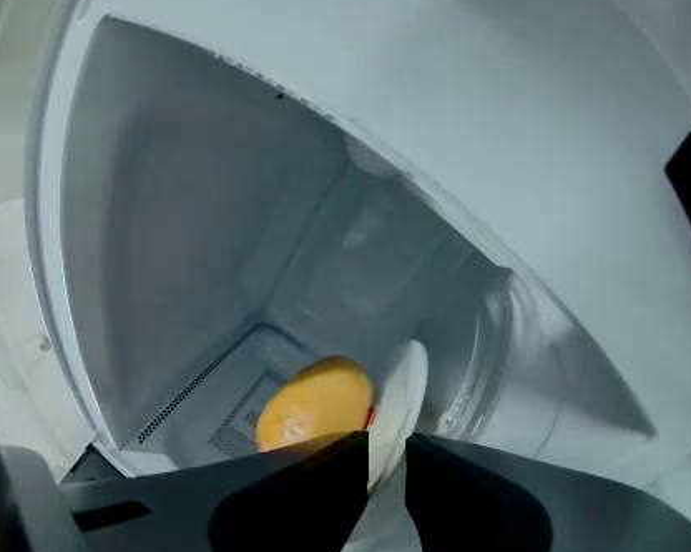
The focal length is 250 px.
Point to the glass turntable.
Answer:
(509,356)

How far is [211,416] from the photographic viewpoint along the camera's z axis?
0.26 metres

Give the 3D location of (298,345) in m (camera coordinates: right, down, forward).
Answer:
(-0.080, 0.111, 0.405)

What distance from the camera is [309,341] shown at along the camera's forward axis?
398 mm

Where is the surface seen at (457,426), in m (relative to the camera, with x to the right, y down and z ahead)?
(0.068, 0.094, 0.130)

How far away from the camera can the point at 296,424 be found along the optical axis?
0.14m

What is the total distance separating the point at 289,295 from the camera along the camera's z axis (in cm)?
37.6

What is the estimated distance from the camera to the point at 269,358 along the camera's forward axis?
1.244 ft

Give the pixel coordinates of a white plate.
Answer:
(404, 389)

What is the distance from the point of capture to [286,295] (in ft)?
1.24

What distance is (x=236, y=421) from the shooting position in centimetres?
27.7

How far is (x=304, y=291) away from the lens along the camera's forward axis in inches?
14.45
